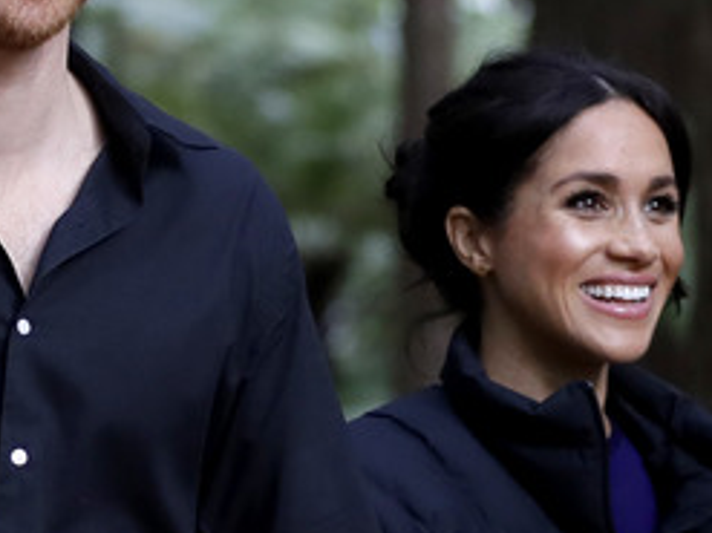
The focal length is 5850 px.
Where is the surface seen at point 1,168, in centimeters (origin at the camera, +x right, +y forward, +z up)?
(-42, 698, 12)

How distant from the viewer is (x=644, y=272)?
8532 millimetres

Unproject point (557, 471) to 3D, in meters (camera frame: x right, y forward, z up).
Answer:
(0.29, 8.31, -0.29)

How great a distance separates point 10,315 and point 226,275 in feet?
1.47

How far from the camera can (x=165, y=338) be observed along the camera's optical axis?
6908mm

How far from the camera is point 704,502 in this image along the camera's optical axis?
27.6 ft

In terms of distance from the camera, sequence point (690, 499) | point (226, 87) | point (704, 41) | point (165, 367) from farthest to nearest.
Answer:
point (226, 87) → point (704, 41) → point (690, 499) → point (165, 367)

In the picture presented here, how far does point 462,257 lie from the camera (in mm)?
8837

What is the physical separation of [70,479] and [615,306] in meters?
1.92

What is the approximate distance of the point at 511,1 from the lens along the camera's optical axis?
1618 inches

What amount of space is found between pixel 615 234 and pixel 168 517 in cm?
176

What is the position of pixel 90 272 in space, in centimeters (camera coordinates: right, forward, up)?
(-31, 687, -1)

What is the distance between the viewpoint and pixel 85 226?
690 cm

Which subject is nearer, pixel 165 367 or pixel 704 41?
pixel 165 367

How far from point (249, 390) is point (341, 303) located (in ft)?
89.8

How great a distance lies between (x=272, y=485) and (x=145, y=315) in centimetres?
37

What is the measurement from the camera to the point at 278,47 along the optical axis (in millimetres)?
32957

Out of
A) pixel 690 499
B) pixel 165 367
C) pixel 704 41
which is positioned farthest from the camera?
pixel 704 41

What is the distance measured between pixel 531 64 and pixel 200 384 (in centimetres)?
205

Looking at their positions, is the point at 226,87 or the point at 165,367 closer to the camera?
the point at 165,367

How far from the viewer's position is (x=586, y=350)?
852cm

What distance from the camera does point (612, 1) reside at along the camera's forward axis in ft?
77.1

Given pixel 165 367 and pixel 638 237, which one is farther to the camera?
pixel 638 237
